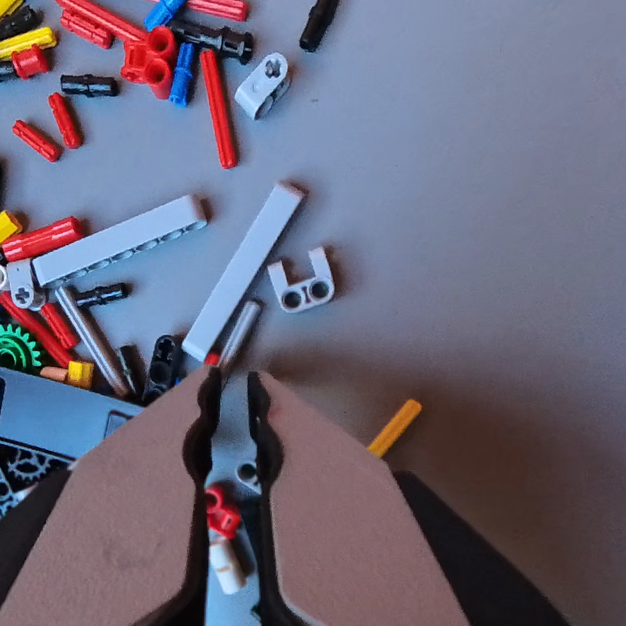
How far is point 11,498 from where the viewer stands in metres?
0.146

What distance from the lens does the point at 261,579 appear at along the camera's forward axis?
6.9 cm

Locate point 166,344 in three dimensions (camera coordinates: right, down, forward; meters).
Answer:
(-0.046, 0.011, 0.154)

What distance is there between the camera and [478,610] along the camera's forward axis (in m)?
0.067

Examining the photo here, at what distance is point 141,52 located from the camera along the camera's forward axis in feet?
0.520

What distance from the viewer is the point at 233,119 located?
0.162m

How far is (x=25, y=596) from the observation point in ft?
0.196

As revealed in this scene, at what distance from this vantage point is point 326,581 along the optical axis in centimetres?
6.9

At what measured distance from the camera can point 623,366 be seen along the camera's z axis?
15.5 cm

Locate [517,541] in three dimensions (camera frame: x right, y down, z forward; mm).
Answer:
(59, 68, 150)

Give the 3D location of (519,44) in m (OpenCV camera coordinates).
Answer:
(0.051, -0.066, 0.162)

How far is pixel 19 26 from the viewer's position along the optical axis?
16.1 centimetres
